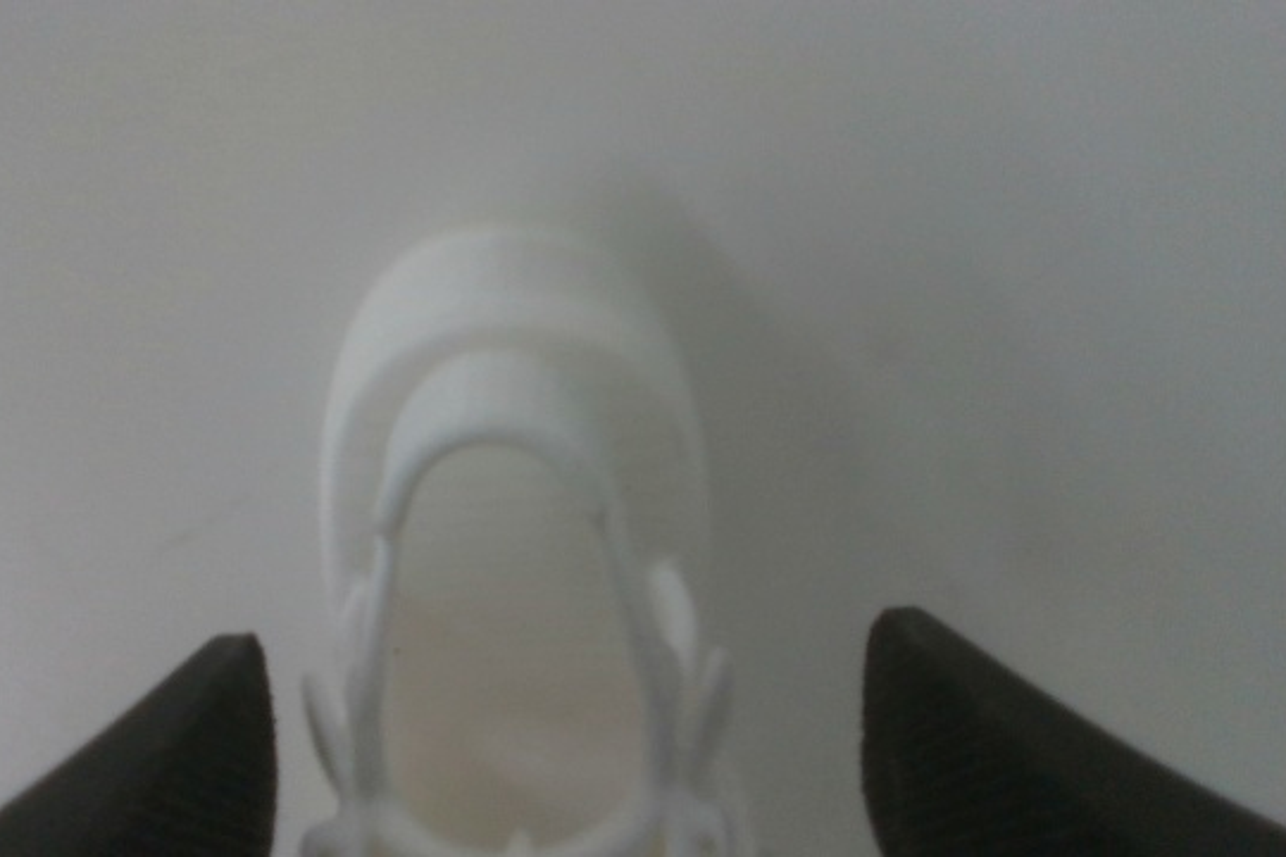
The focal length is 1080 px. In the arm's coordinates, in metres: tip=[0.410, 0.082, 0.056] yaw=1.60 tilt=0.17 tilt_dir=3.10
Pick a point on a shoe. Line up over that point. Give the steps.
Shoe: pixel (508, 572)
Going straight down, the gripper lands at: (575, 558)
Gap right in the image: about -0.010 m
Gap up in the image: about -0.002 m
Image right, in the arm's axes = (cos(yaw), sin(yaw)) = (cos(1.60), sin(1.60)) = (-0.029, 1.000)
Image up, in the arm's axes = (-sin(yaw), cos(yaw)) = (-1.000, -0.029)
Move = gap right * image right + gap up * image up = -0.010 * (-0.029, 1.000) + (-0.002) * (-1.000, -0.029) = (0.002, -0.010) m
Goal = tip + move = (0.410, 0.082) + (0.002, -0.010) = (0.412, 0.072) m
Distance to move = sqrt(0.002^2 + (-0.010)^2) = 0.010 m
Lined up before the move (within 0.02 m)? 0.010 < 0.02, so yes
